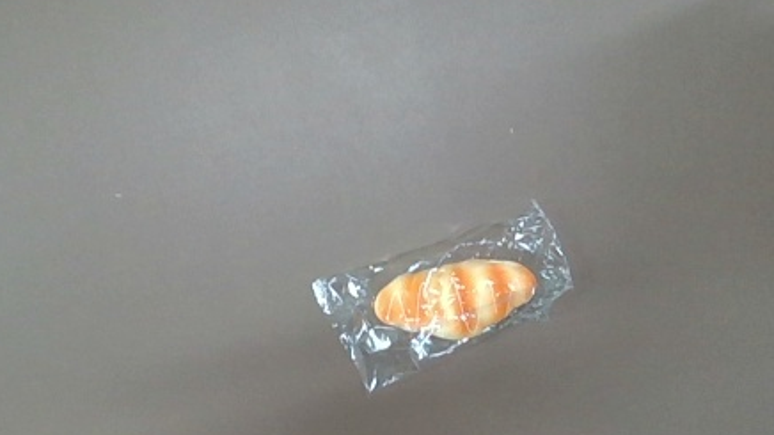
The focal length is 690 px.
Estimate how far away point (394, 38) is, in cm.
55.6
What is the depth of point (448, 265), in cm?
56.6
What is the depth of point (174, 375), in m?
0.582
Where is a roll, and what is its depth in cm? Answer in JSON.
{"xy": [455, 293], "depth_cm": 55.7}
